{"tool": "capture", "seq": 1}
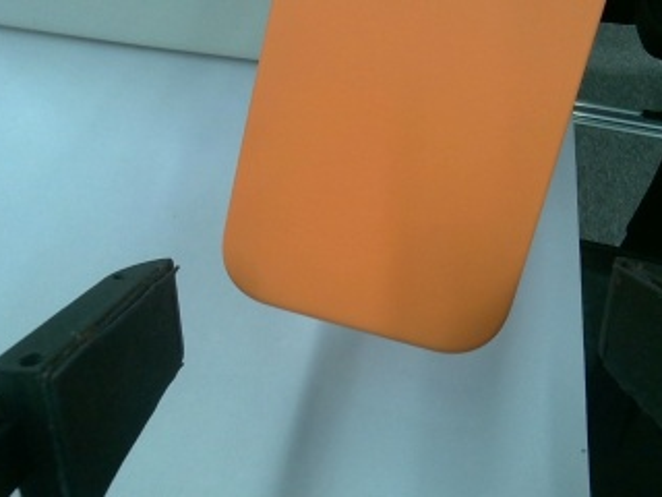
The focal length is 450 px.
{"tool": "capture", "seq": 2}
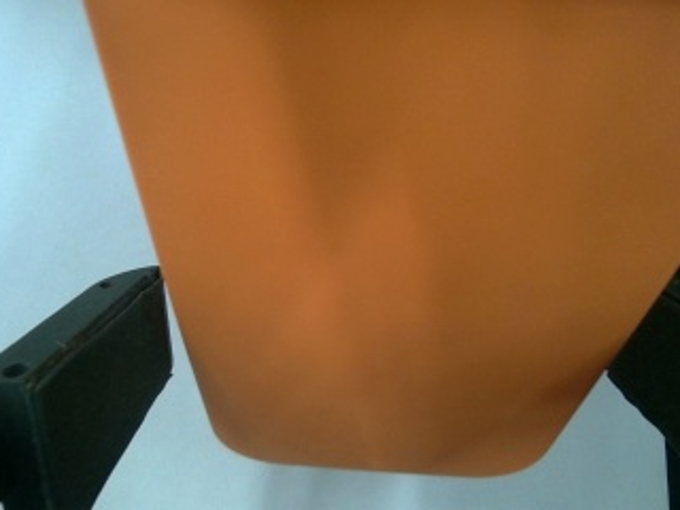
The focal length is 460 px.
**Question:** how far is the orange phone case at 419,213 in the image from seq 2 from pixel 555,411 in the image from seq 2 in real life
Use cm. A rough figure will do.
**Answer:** 5 cm

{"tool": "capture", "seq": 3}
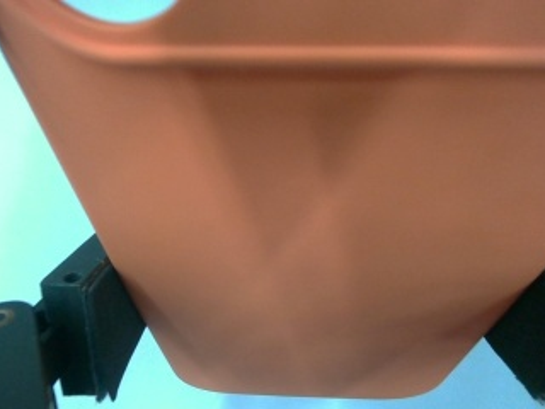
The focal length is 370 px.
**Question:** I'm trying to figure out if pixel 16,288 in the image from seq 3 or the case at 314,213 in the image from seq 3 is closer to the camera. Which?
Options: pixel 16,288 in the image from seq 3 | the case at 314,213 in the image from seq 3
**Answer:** the case at 314,213 in the image from seq 3

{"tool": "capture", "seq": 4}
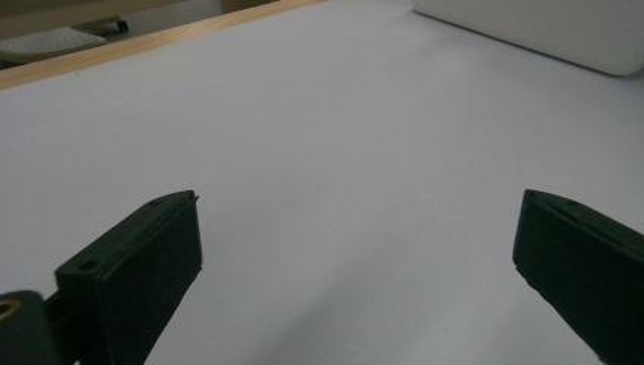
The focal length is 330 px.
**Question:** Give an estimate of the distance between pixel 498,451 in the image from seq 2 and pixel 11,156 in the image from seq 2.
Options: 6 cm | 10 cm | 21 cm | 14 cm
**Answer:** 21 cm

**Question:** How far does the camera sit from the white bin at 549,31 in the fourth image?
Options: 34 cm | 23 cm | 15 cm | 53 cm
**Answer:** 34 cm

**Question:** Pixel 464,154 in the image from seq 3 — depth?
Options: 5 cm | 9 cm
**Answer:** 5 cm

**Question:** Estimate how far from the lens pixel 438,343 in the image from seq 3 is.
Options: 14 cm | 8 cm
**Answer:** 8 cm

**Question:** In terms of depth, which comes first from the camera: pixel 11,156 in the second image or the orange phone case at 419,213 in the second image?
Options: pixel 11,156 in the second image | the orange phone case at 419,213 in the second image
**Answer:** the orange phone case at 419,213 in the second image

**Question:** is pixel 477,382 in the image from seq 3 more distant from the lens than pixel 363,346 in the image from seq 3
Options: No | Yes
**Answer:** Yes

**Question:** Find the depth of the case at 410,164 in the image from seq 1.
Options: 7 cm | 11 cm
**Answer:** 11 cm

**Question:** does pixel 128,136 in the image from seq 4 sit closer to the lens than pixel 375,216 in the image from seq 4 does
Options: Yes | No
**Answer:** No

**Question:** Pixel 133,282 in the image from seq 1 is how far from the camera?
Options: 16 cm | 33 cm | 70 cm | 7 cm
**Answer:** 7 cm

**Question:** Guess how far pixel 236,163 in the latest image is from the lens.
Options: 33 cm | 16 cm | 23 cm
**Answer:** 23 cm

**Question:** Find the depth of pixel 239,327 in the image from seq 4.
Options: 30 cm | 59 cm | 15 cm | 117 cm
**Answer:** 15 cm

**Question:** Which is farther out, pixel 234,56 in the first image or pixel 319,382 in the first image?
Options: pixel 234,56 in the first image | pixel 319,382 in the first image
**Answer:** pixel 234,56 in the first image

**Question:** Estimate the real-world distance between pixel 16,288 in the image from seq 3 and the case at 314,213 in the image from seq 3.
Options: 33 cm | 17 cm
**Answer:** 17 cm

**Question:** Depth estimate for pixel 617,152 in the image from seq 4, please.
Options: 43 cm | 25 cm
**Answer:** 25 cm

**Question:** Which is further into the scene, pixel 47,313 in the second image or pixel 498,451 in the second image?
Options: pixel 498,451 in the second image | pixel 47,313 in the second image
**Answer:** pixel 47,313 in the second image

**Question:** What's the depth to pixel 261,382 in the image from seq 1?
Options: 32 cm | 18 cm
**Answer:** 18 cm

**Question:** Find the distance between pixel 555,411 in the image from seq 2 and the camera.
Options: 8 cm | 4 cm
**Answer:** 8 cm

